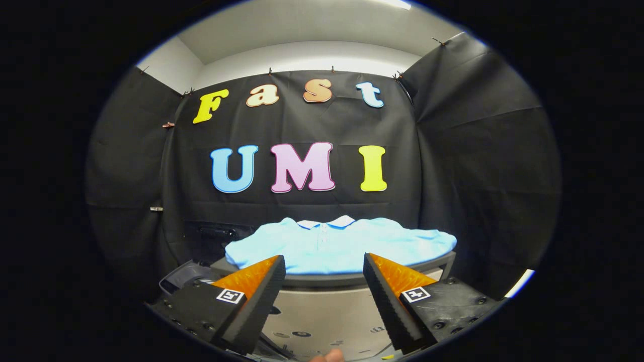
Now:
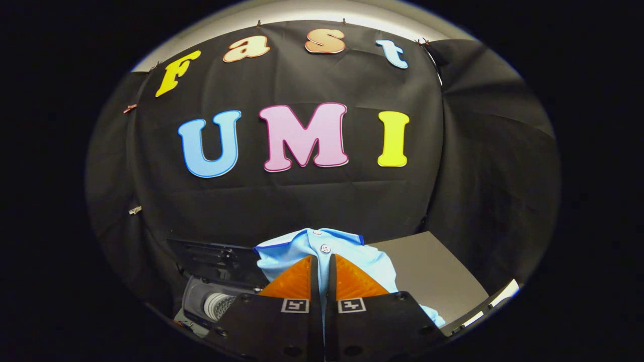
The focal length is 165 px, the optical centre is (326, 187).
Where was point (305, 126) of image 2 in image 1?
[302, 160]
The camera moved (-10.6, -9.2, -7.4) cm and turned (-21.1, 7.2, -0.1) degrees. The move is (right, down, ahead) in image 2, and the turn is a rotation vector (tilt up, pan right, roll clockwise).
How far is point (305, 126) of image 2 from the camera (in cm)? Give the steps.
Match in image 1: (302, 160)
Lens distortion: too large to triangulate
Depth ≈ 63.5 cm
